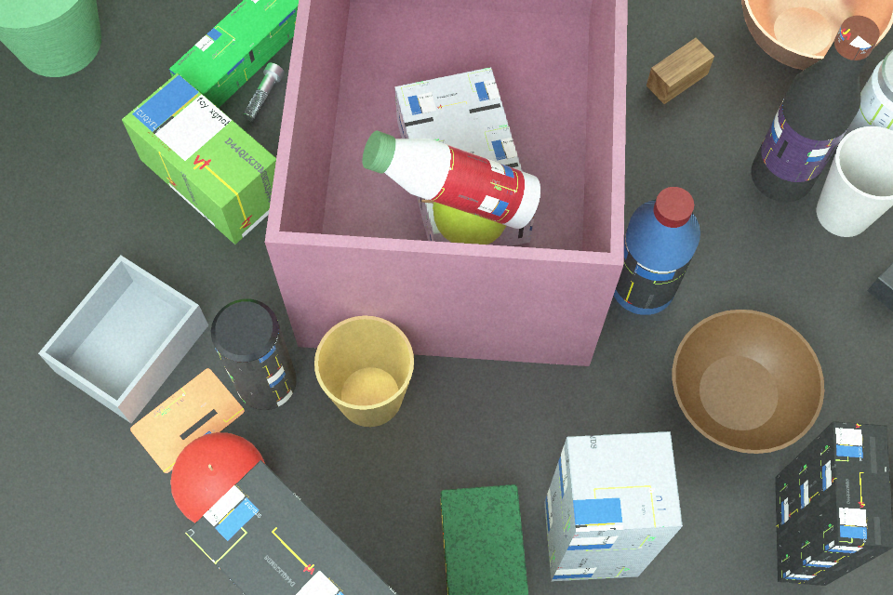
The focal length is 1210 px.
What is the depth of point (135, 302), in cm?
109.4
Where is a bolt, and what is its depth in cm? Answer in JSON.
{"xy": [263, 89], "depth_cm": 116.7}
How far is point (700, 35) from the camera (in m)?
1.210
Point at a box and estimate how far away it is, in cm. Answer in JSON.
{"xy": [834, 505], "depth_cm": 86.4}
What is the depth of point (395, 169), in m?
0.917
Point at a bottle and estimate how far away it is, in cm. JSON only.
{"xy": [658, 251], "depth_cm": 98.3}
